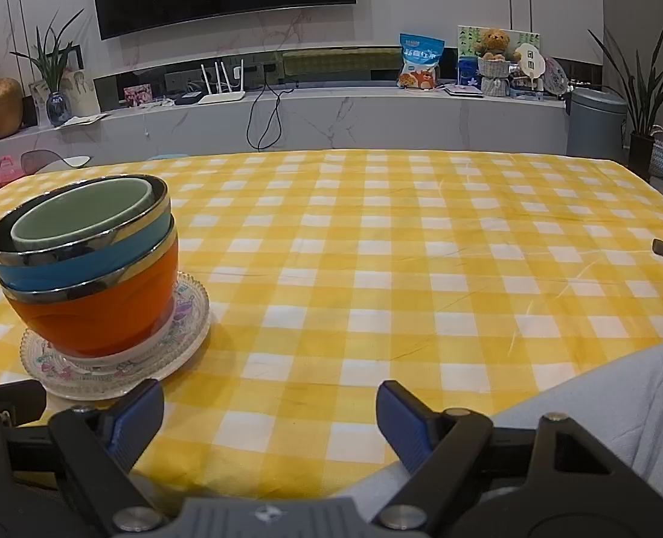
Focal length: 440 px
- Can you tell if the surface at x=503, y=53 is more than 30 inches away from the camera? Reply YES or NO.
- YES
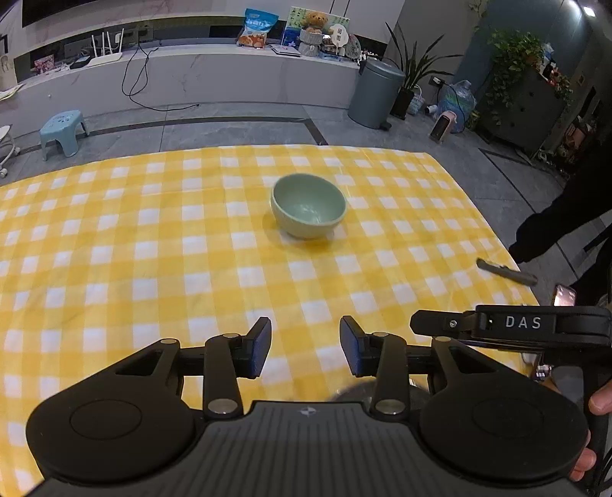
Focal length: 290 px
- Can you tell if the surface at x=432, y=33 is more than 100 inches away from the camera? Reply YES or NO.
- NO
